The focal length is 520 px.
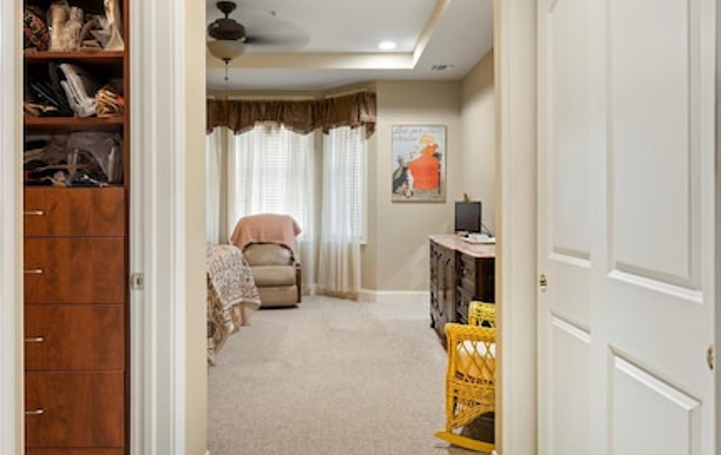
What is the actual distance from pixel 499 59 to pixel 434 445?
5.88 ft

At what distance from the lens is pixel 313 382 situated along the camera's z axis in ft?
11.3

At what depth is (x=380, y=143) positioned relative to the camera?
20.5ft

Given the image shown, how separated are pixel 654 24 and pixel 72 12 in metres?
1.84

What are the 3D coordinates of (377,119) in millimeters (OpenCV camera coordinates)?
(196, -1307, 6218)

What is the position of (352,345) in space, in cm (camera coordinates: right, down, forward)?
(-7, 98, 436)

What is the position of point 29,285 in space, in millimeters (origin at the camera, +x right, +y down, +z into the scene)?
(-1114, 192, 1719)

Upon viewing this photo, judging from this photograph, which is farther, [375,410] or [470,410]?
[375,410]

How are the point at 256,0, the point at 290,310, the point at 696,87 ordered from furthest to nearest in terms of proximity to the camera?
the point at 290,310 → the point at 256,0 → the point at 696,87

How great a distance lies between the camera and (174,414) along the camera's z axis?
1.76 meters

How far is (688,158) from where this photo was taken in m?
1.07

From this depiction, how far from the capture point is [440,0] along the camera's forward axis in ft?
13.4

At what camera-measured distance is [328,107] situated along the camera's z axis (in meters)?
6.54

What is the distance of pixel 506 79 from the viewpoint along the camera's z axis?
194cm

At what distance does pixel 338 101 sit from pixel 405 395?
4.20m

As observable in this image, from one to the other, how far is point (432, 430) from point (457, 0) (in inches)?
113

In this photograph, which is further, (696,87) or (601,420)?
(601,420)

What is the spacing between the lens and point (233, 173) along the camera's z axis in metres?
6.68

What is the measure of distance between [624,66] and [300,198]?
562cm

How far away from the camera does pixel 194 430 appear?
2016 mm

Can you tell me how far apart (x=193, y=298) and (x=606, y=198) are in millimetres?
1469

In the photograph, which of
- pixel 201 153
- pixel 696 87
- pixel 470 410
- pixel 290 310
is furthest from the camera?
pixel 290 310

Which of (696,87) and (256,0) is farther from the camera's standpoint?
(256,0)
